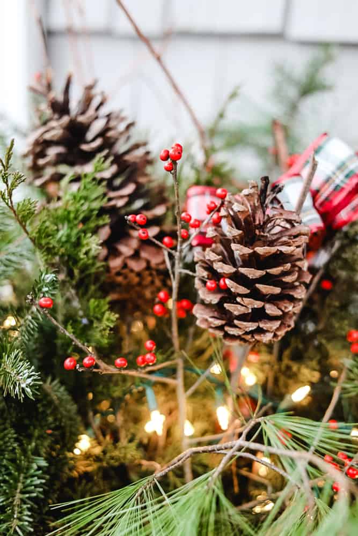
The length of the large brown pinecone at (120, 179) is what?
Approximately 15.5 cm
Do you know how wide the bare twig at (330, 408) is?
Approximately 0.4 cm
